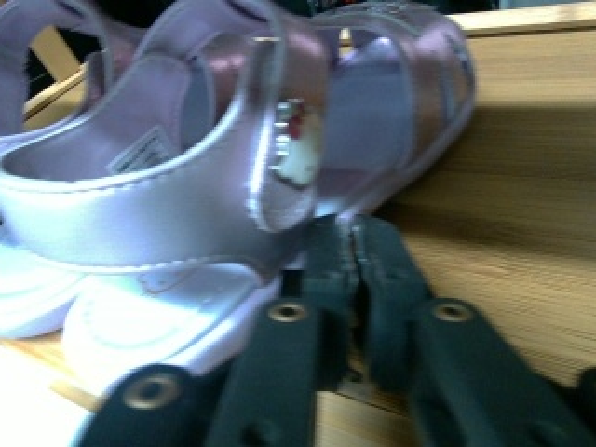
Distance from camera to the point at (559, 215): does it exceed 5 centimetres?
Yes.
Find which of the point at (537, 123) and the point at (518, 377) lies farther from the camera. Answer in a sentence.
The point at (537, 123) is farther.
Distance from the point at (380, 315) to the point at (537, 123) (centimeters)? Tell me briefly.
~11.3 centimetres
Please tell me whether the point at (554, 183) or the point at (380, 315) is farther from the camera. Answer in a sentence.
It would be the point at (554, 183).
